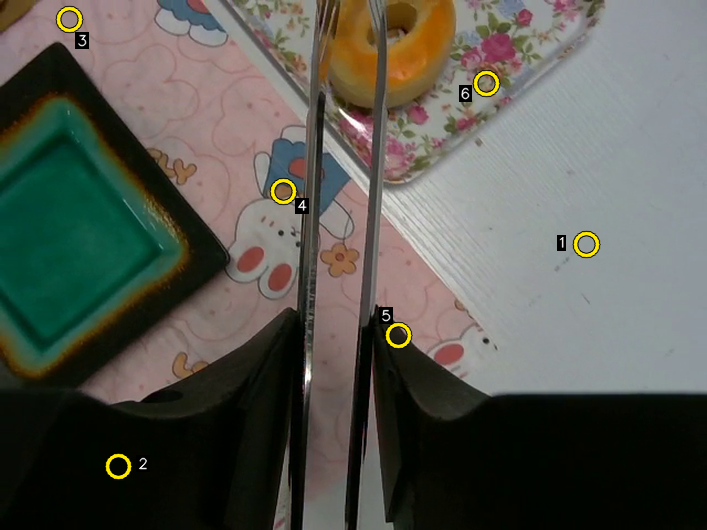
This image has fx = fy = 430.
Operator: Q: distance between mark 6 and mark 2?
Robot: 34.8cm
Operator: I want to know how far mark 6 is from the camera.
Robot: 32.5cm
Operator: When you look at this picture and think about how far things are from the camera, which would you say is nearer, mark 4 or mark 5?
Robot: Mark 5
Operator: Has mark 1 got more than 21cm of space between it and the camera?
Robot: Yes
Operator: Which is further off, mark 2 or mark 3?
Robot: Mark 3
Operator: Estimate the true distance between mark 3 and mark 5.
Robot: 38.2cm
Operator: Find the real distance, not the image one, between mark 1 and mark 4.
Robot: 23.3cm
